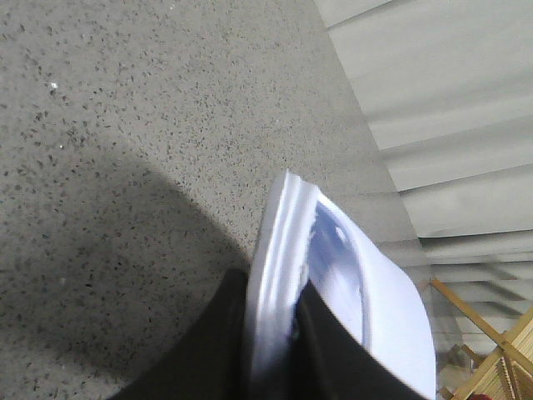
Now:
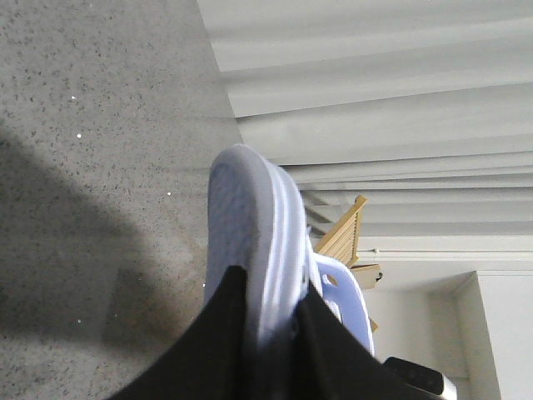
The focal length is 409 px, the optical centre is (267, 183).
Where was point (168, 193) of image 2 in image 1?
hidden
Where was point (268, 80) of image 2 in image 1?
[430, 151]
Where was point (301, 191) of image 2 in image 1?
[480, 265]
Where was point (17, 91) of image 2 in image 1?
[234, 201]
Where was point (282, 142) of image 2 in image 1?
[453, 212]
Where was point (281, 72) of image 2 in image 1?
[445, 142]
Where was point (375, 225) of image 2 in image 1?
out of view
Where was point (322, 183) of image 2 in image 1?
[507, 254]
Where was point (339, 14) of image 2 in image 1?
[505, 76]
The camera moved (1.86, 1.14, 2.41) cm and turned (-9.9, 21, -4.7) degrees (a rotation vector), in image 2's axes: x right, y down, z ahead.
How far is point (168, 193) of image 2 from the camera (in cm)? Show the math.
Match in image 1: hidden, so can't triangulate
Depth by eye ≈ 46.7 cm
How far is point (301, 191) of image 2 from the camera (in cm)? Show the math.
Match in image 1: (480, 265)
Lens distortion: small
With the camera's turn undone = (480, 265) rotated by (9.9, -21, 4.7) degrees = (308, 197)
Disparity in x = 308 - 301 = 7 px, too small to triangulate
Depth by eye ≈ 110.4 cm
